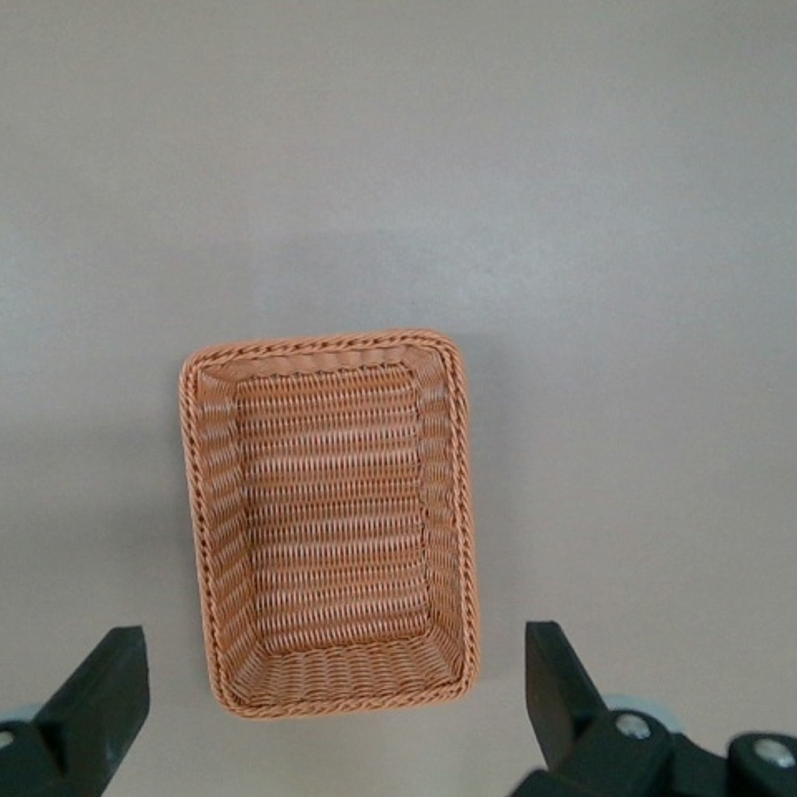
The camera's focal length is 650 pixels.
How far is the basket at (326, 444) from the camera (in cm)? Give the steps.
Physical size ≈ 33.8 cm
Opposite edges: (318, 338), (348, 710)
Size in pixels = √((348 - 318)² + (710 - 338)²) = 373 px
Depth = focal length · physical size / size in pixels = 650 · 33.8 / 373 = 58.9 cm
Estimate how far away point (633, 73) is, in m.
0.585
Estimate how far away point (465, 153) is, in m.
0.590
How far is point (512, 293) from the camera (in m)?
0.605
